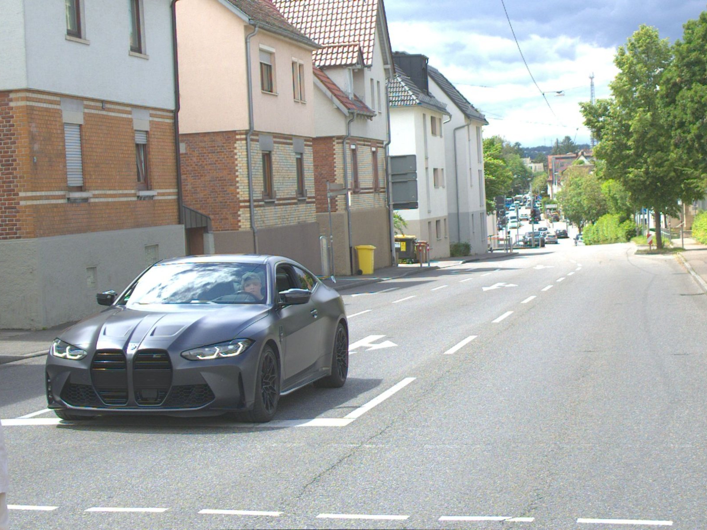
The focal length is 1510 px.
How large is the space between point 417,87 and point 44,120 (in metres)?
50.6

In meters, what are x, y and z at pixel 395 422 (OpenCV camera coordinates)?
(0.35, 1.33, 12.87)

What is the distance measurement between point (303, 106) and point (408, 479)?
37.5m

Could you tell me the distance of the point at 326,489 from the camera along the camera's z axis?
952 centimetres

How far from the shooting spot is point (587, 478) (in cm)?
976

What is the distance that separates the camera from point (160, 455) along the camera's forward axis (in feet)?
36.5

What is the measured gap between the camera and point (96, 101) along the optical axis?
29.8 meters

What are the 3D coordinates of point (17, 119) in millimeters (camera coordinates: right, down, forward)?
(-6074, -2613, 27258)

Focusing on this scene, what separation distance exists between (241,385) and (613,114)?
6619cm

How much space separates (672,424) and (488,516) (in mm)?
4044

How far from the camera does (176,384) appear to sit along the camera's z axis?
39.2ft

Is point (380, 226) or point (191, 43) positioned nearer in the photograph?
point (191, 43)

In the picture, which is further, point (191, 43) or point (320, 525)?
point (191, 43)

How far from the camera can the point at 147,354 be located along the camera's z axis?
12.2 m

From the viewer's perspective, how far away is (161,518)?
8.54 m

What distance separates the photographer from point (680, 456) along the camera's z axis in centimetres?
1069

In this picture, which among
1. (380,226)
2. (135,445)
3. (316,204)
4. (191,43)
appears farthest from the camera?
(380,226)

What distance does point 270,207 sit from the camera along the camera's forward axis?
140 feet

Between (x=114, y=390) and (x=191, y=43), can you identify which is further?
(x=191, y=43)

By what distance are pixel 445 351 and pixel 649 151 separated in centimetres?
5673

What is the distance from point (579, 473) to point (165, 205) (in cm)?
2463

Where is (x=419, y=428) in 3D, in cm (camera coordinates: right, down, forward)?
(54, 133, 1238)

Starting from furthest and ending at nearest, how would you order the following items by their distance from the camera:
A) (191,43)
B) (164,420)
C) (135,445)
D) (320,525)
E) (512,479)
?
(191,43), (164,420), (135,445), (512,479), (320,525)
